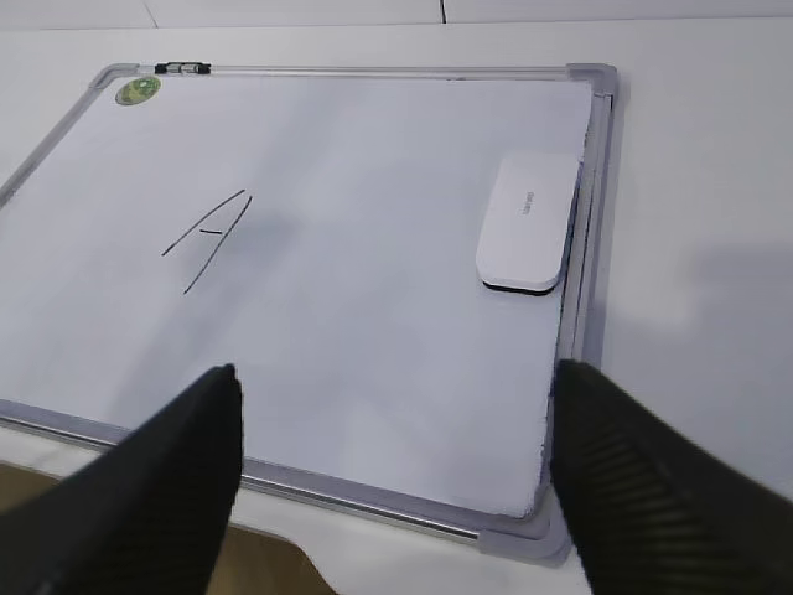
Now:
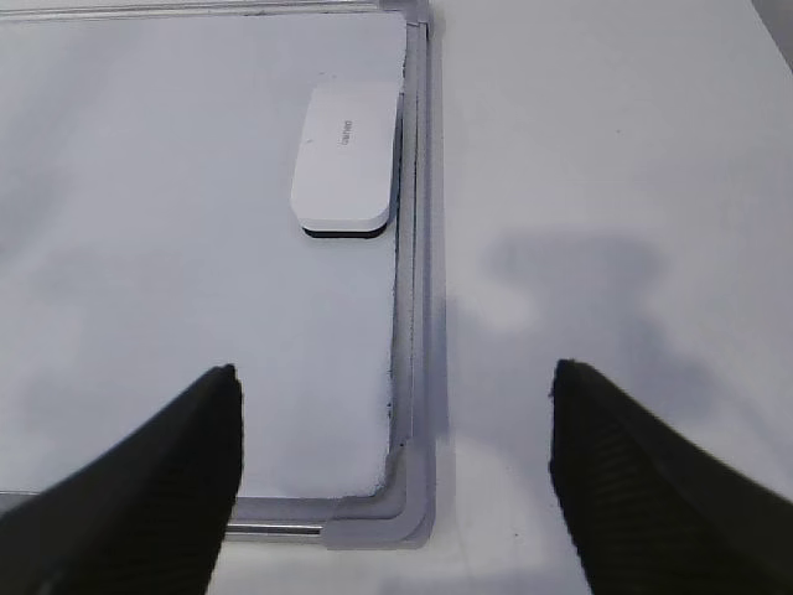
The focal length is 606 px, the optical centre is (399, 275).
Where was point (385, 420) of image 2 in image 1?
[538, 458]
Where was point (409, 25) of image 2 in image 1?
[595, 96]
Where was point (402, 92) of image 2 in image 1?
[581, 161]
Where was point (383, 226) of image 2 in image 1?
[551, 288]
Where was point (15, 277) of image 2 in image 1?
[264, 295]
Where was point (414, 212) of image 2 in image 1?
[580, 277]
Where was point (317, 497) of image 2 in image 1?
[477, 510]
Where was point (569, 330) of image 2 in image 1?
[715, 405]
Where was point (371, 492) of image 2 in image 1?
[520, 515]
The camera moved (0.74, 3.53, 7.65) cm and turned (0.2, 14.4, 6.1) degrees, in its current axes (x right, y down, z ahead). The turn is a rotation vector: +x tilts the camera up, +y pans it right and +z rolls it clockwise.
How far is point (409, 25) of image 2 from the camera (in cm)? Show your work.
Same point in image 1: (595, 96)
Lens distortion: small
With the camera's turn undone = (595, 96) rotated by (-0.2, -14.4, -6.1) degrees = (418, 95)
Shift in y = 95 - 25 = 70 px
Pixels from centre = 95 - 275 = -180 px
Depth = (focal length * move down - pixels from centre * move ahead) / shift = (606 * 3.53 - (-180) * 7.65) / 70 = (2139.18 - (-1377)) / 70 = 3516.18 / 70 = 50.2 cm
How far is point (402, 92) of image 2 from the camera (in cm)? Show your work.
Same point in image 1: (581, 161)
Lens distortion: small
With the camera's turn undone = (581, 161) rotated by (-0.2, -14.4, -6.1) degrees = (411, 158)
Shift in y = 158 - 92 = 66 px
Pixels from centre = 158 - 275 = -117 px
Depth = (focal length * move down - pixels from centre * move ahead) / shift = (606 * 3.53 - (-117) * 7.65) / 66 = (2139.18 - (-895.05)) / 66 = 3034.23 / 66 = 46.0 cm
